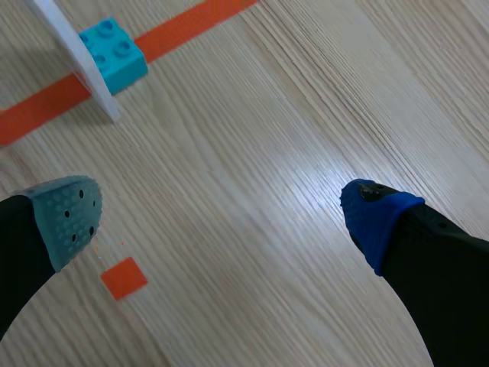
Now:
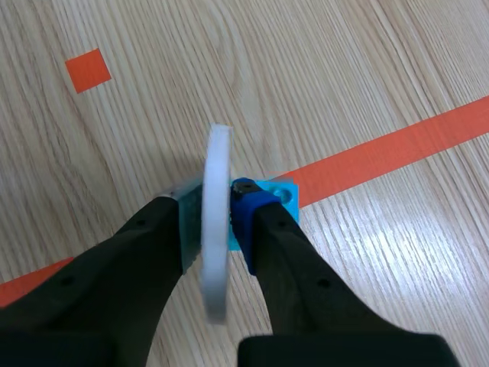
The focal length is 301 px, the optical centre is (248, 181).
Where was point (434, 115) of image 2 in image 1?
out of view
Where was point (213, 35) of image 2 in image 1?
out of view
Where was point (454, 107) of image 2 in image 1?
out of view
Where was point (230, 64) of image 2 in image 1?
out of view
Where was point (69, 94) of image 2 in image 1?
out of view
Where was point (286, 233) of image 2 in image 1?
on the gripper
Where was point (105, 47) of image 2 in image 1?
out of view
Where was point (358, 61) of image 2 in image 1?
out of view
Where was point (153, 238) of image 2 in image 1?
on the gripper
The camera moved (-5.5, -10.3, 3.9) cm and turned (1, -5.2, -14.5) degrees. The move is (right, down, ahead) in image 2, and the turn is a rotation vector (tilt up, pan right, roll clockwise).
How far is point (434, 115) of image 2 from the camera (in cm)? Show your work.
Same point in image 1: out of view, so can't triangulate
Depth by eye ≈ 19.2 cm
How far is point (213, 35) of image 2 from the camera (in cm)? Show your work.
Same point in image 1: out of view, so can't triangulate
Depth by eye ≈ 18.8 cm
